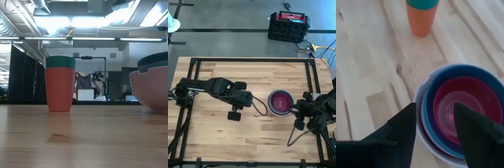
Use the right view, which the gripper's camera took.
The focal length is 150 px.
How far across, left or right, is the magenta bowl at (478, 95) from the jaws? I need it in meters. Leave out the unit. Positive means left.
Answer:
-0.100
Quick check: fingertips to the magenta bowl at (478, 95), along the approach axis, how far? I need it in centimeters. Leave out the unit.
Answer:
17.5
